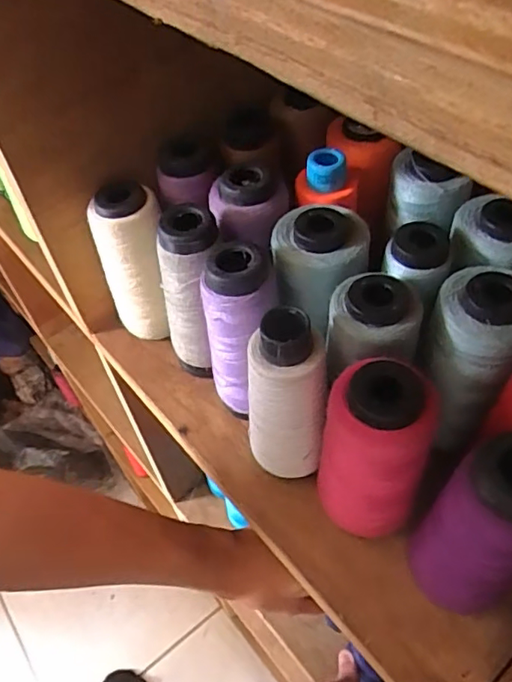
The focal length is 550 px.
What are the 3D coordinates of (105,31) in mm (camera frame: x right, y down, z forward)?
(-76, -155, 275)

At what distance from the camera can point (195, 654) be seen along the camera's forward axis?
114.0 centimetres

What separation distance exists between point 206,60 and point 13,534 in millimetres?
282

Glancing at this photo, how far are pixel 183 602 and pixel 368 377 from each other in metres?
1.130

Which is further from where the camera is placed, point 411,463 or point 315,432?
point 315,432

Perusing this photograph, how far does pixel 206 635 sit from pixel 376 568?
1019 millimetres

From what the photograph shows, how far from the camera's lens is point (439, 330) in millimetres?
264

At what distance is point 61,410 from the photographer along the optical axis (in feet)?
4.387

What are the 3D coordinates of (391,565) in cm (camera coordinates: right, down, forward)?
(7.2, 11.8, 28.9)

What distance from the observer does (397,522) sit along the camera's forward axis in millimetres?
283

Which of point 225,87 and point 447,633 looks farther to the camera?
point 225,87

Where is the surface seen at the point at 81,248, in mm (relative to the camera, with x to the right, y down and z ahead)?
(-110, -59, 348)

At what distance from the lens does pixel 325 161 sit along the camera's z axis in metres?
0.311

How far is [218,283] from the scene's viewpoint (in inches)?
10.56

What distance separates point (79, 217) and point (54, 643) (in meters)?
1.165

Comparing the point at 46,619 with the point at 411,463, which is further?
the point at 46,619

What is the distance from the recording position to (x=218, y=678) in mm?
1107

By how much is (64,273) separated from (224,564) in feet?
0.788

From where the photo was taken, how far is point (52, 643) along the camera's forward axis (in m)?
1.180

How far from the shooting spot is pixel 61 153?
30.6cm

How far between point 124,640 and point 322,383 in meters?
1.145

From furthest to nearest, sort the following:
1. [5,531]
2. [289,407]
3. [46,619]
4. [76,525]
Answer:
[46,619]
[76,525]
[5,531]
[289,407]

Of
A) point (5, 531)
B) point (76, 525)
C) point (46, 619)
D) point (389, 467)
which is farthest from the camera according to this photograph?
point (46, 619)
